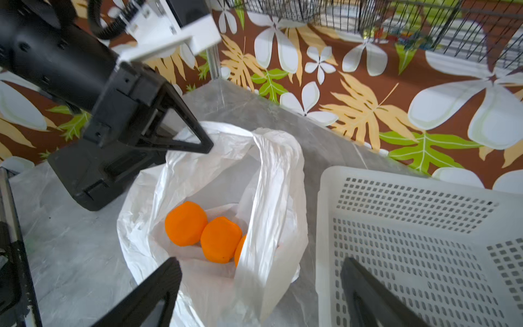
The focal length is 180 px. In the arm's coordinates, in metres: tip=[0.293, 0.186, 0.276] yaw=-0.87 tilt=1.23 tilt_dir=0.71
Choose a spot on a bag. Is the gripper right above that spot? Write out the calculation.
Bag: at (267, 172)
Where the gripper would land: (263, 325)
Gap right in the picture ≈ 0.005 m
Gap up in the picture ≈ 0.086 m
Picture right, in the arm's axes = (cos(yaw), sin(yaw)) = (cos(-0.87), sin(-0.87)) = (0.645, -0.764)
Picture up, in the arm's axes = (-sin(yaw), cos(yaw)) = (0.764, 0.645)
Move = gap right × picture right + gap up × picture up = 0.005 × (0.645, -0.764) + 0.086 × (0.764, 0.645) = (0.069, 0.052) m
Goal = tip + move = (0.293, 0.186) + (0.069, 0.052) = (0.362, 0.238) m
Distance to move = √(0.069² + 0.052²) = 0.086 m
Lined up (within 0.02 m)? 0.086 ≥ 0.02, so no
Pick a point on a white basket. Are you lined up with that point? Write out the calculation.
White basket: at (434, 235)
Where the gripper would land: (263, 325)
Gap right in the picture ≈ 0.338 m
Gap up in the picture ≈ 0.131 m
Picture right, in the arm's axes = (cos(yaw), sin(yaw)) = (cos(-0.87), sin(-0.87)) = (0.645, -0.764)
Picture up, in the arm's axes = (-sin(yaw), cos(yaw)) = (0.764, 0.645)
Move = gap right × picture right + gap up × picture up = 0.338 × (0.645, -0.764) + 0.131 × (0.764, 0.645) = (0.318, -0.174) m
Goal = tip + move = (0.293, 0.186) + (0.318, -0.174) = (0.611, 0.012) m
Distance to move = √(0.318² + (-0.174)²) = 0.362 m
Lined up (within 0.02 m)? 0.362 ≥ 0.02, so no
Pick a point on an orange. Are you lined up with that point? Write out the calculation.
Orange: at (186, 220)
Where the gripper would land: (263, 325)
Gap right in the picture ≈ -0.144 m
Gap up in the picture ≈ 0.135 m
Picture right, in the arm's axes = (cos(yaw), sin(yaw)) = (cos(-0.87), sin(-0.87)) = (0.645, -0.764)
Picture up, in the arm's axes = (-sin(yaw), cos(yaw)) = (0.764, 0.645)
Move = gap right × picture right + gap up × picture up = -0.144 × (0.645, -0.764) + 0.135 × (0.764, 0.645) = (0.010, 0.197) m
Goal = tip + move = (0.293, 0.186) + (0.010, 0.197) = (0.303, 0.383) m
Distance to move = √(0.010² + 0.197²) = 0.197 m
Lined up (within 0.02 m)? 0.197 ≥ 0.02, so no
